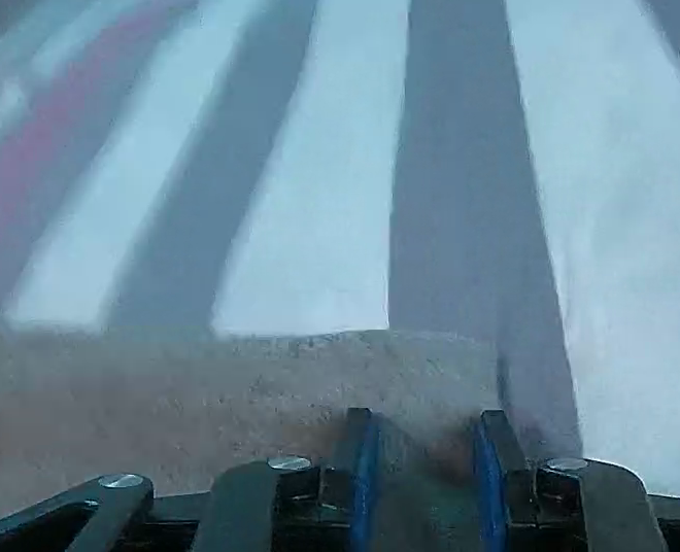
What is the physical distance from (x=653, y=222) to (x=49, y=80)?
1.528 feet

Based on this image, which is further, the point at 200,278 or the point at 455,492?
the point at 200,278

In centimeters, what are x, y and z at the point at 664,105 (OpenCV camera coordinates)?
(9.6, -5.1, 21.2)

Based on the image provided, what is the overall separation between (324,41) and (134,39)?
206 millimetres

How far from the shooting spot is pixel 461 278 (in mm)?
192

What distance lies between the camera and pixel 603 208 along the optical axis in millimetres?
189

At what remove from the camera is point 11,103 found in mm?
524

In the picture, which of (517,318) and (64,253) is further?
(64,253)

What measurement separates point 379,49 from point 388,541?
0.802 ft

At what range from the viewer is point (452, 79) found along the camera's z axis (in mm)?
274

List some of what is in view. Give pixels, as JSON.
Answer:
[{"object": "pants", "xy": [121, 411]}]

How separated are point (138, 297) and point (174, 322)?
2.7 cm

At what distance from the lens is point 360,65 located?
317mm

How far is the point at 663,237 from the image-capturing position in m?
0.173

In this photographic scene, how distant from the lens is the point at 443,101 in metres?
0.264

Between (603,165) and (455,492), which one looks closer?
(455,492)

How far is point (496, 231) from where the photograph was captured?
0.200 metres

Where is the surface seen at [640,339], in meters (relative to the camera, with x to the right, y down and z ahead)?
(0.063, 0.014, 0.153)
